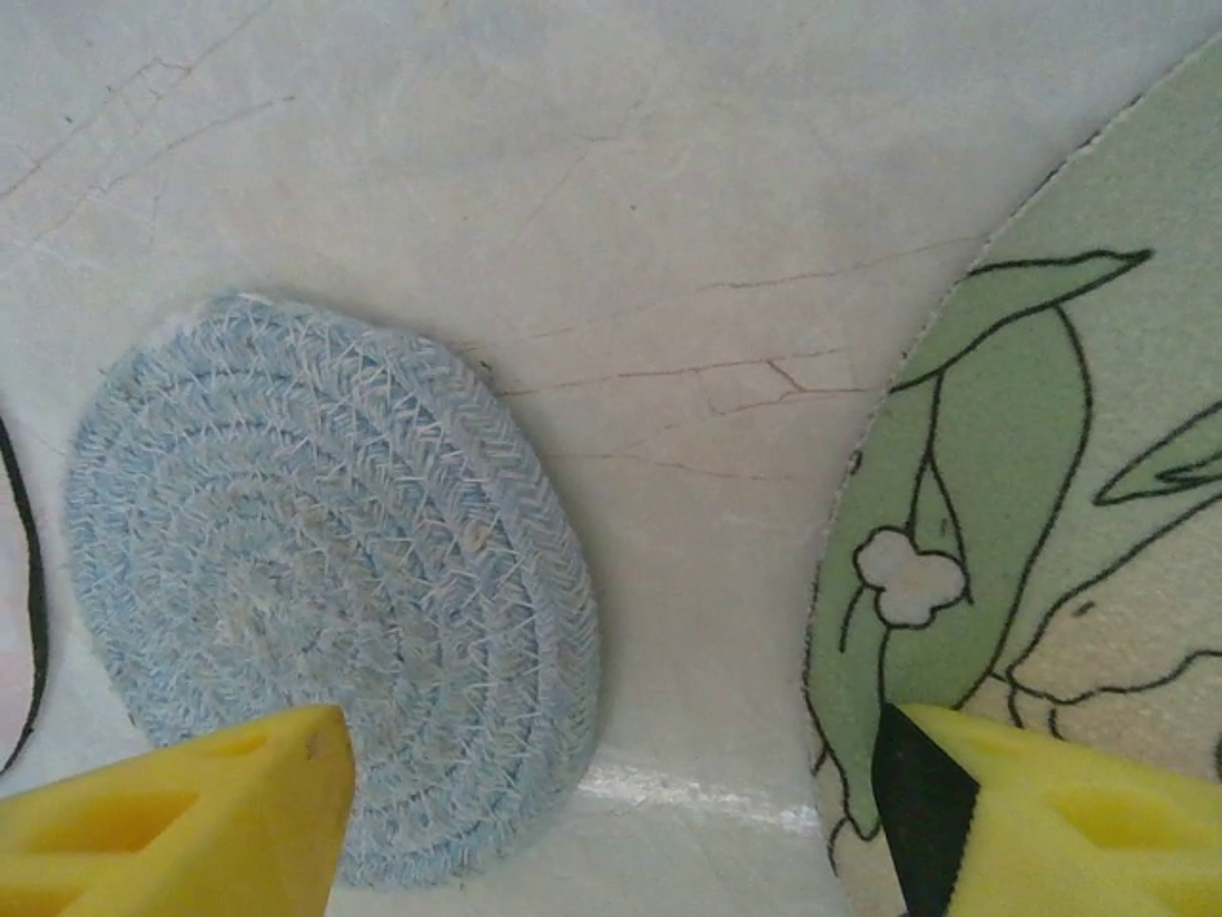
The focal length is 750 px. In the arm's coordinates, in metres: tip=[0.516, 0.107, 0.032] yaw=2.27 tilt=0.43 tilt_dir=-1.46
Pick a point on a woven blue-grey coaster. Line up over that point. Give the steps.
Woven blue-grey coaster: at (327, 575)
Going straight down, the gripper lands at: (650, 686)
Gap right in the picture ≈ -0.052 m
Gap up in the picture ≈ 0.011 m
Picture right, in the arm's axes = (cos(yaw), sin(yaw)) = (cos(2.27), sin(2.27)) = (-0.644, 0.765)
Picture up, in the arm's axes = (-sin(yaw), cos(yaw)) = (-0.765, -0.644)
Move = gap right × picture right + gap up × picture up = -0.052 × (-0.644, 0.765) + 0.011 × (-0.765, -0.644) = (0.025, -0.047) m
Target = tip + move = (0.516, 0.107) + (0.025, -0.047) = (0.541, 0.060) m
Distance to move = √(0.025² + (-0.047)²) = 0.053 m
Lined up before moving (within 0.02 m)? 0.053 ≥ 0.02, so no
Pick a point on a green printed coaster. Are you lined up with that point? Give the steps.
Green printed coaster: at (1051, 518)
Going straight down, the gripper lands at: (650, 686)
Gap right in the picture ≈ 0.046 m
Gap up in the picture ≈ 0.030 m
Picture right, in the arm's axes = (cos(yaw), sin(yaw)) = (cos(2.27), sin(2.27)) = (-0.644, 0.765)
Picture up, in the arm's axes = (-sin(yaw), cos(yaw)) = (-0.765, -0.644)
Move = gap right × picture right + gap up × picture up = 0.046 × (-0.644, 0.765) + 0.030 × (-0.765, -0.644) = (-0.053, 0.016) m
Target = tip + move = (0.516, 0.107) + (-0.053, 0.016) = (0.463, 0.123) m
Distance to move = √((-0.053)² + 0.016²) = 0.055 m
Lined up (within 0.02 m)? 0.055 ≥ 0.02, so no
